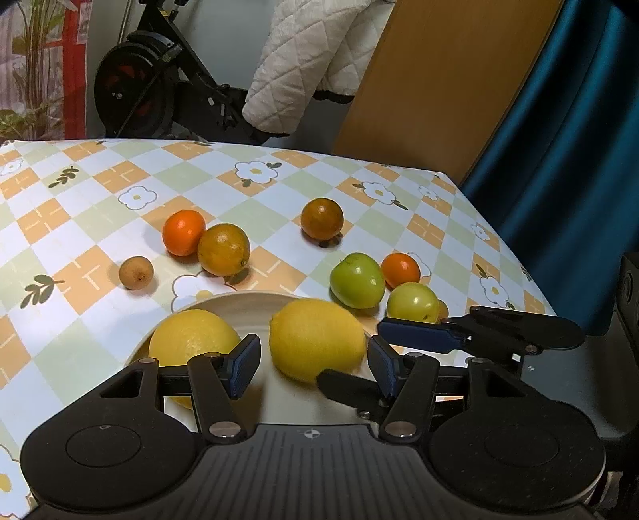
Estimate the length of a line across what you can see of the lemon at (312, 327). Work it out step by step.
Real size ≈ 4.2 cm
Endpoints: (304, 299), (325, 369)
Size in pixels = √((325 − 304)² + (369 − 299)²) = 73 px
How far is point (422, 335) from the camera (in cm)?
17.8
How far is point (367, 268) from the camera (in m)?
0.246
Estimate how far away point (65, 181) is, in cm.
25.3
